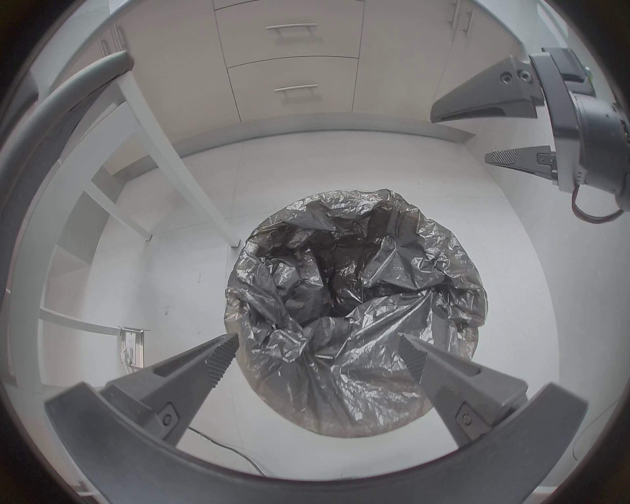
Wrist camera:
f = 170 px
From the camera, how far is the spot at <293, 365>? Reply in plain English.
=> The camera is separated from the spot at <293, 365> by 0.114 m.
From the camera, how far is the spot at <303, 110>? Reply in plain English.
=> The camera is separated from the spot at <303, 110> by 0.547 m.
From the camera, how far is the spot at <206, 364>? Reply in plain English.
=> The camera is separated from the spot at <206, 364> by 0.061 m.
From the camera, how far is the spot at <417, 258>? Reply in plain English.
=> The camera is separated from the spot at <417, 258> by 0.159 m.
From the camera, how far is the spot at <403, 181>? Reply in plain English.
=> The camera is separated from the spot at <403, 181> by 0.548 m.
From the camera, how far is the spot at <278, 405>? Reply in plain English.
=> The camera is separated from the spot at <278, 405> by 0.096 m.
